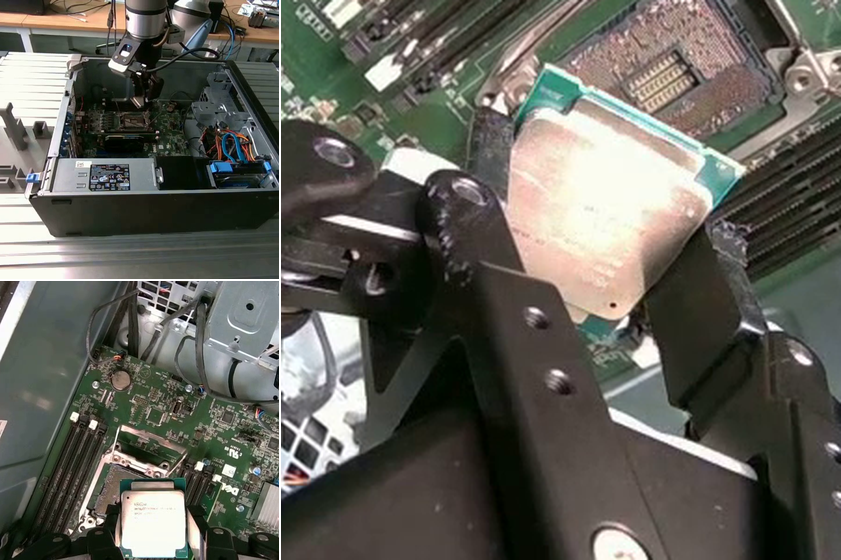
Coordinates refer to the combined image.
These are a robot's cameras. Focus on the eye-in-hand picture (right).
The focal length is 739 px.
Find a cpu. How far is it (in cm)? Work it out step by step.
Pixel: (610, 192)
Edge pixels: (510, 149), (680, 248)
Span in the image = √((680 − 510)² + (248 − 149)²) = 197 px
True span ≈ 4.1 cm
Distance = focal length × true span ÷ span in the image = 739 × 4.1 ÷ 197 = 15.4 cm
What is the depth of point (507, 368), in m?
0.08
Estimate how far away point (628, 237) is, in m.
0.15
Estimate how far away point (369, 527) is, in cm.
6.3
